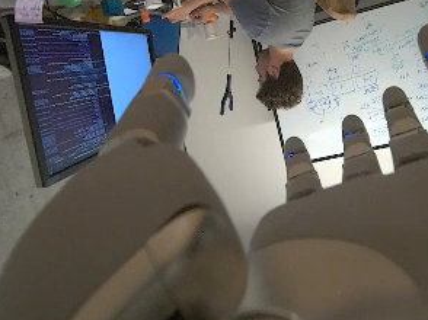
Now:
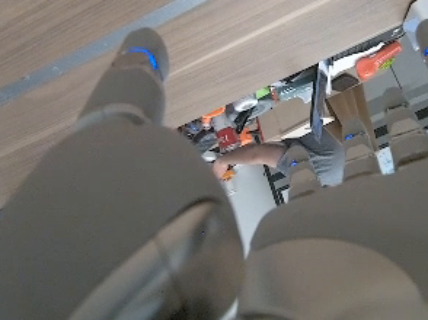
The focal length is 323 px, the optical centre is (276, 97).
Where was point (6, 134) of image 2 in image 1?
out of view
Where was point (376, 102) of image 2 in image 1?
out of view
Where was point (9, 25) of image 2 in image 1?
out of view
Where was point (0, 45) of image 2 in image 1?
out of view
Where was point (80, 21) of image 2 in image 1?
out of view
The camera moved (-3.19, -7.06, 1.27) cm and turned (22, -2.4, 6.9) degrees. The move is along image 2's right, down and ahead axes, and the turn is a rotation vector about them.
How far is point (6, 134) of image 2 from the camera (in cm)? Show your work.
Match in image 1: out of view, so can't triangulate
Depth ~ 35.3 cm
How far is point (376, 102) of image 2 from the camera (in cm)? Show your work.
Match in image 1: out of view, so can't triangulate
Depth ~ 213.1 cm
